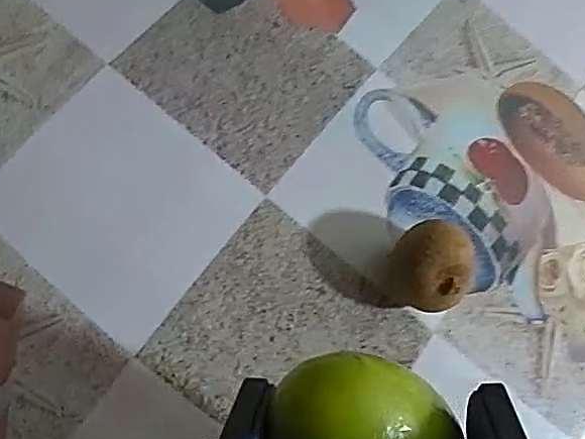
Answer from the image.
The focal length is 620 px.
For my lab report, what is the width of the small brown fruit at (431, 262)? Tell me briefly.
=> 0.024 m
